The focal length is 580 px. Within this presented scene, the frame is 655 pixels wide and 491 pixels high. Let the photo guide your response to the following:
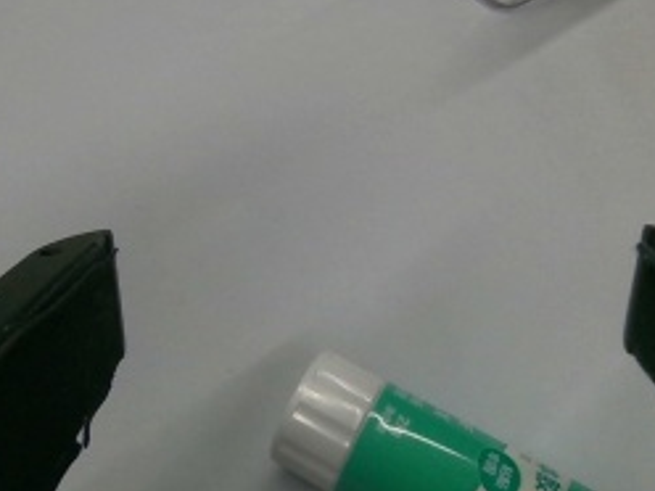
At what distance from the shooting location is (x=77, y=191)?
0.170 m

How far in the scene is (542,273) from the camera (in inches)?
6.35

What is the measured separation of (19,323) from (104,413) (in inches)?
3.11

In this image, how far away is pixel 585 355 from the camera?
149 millimetres

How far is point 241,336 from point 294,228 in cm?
3.6

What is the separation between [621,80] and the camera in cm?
20.6

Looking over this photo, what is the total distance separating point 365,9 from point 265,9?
0.040 metres

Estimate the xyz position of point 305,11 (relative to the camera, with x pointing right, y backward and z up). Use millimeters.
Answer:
(-9, -221, 92)

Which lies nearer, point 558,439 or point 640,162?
point 558,439

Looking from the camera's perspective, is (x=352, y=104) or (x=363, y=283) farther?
(x=352, y=104)

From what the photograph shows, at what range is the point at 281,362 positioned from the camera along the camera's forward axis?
144mm

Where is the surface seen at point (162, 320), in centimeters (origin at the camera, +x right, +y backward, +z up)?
(-4.3, -14.9, -1.9)

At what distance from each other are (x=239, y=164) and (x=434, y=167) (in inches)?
2.41

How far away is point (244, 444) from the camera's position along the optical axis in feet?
0.437

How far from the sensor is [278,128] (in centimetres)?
18.7

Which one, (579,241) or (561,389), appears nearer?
(561,389)

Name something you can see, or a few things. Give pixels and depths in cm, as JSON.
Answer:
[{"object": "green-and-white glue stick", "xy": [455, 463], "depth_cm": 10.8}]

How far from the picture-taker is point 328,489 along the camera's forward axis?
0.382ft
